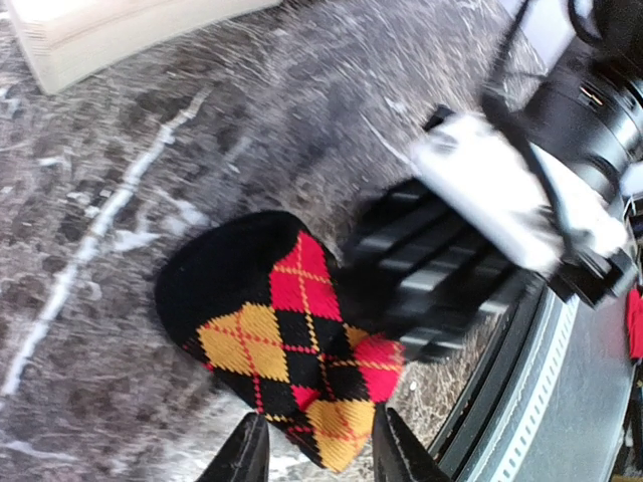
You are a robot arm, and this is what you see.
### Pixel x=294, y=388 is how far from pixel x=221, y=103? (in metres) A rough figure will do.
0.14 m

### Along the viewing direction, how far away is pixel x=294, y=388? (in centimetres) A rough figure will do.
14 cm

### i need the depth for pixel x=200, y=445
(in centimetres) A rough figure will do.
13 cm

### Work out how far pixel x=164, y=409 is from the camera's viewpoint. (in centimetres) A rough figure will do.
13 cm

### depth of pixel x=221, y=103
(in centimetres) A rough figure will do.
17 cm

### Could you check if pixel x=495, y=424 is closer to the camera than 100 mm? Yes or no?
no

